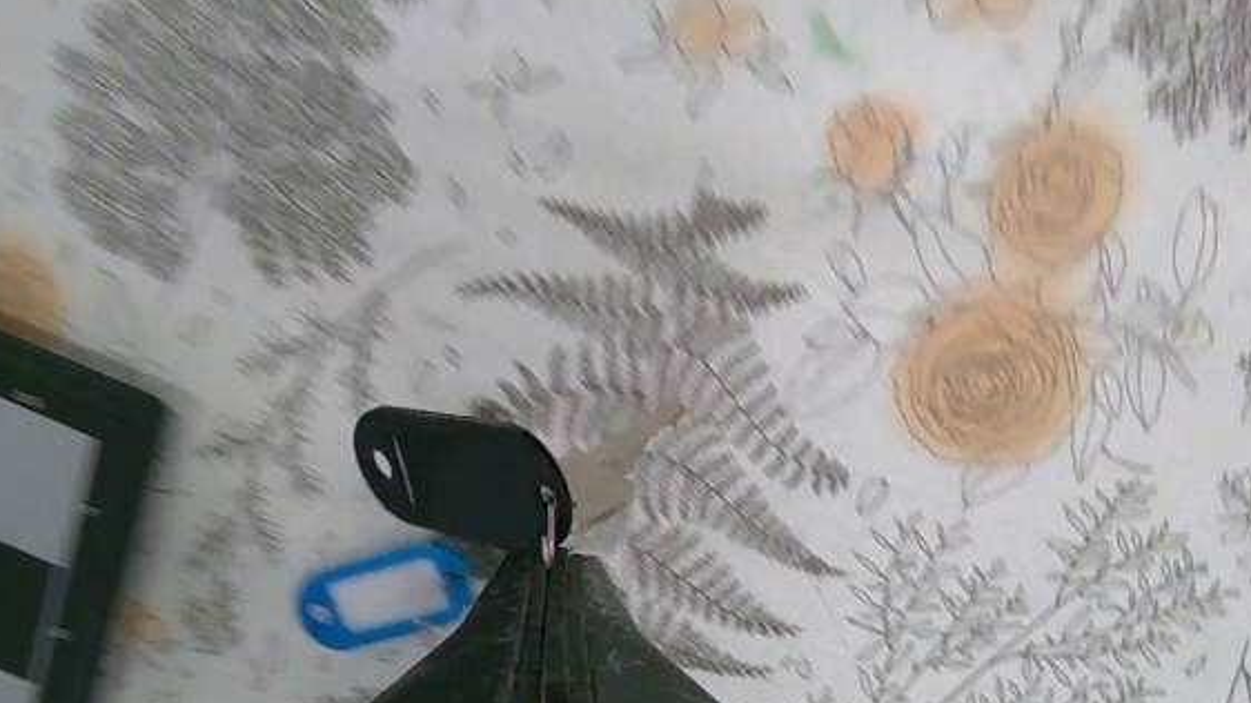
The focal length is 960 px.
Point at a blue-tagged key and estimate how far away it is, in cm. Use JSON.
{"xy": [390, 592], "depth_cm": 24.3}
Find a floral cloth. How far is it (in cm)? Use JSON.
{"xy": [1185, 245], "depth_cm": 19.8}
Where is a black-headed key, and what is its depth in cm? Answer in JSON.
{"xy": [461, 474], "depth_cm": 14.8}
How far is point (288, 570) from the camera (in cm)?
24.8
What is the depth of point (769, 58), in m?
0.20
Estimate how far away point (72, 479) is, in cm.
22.9
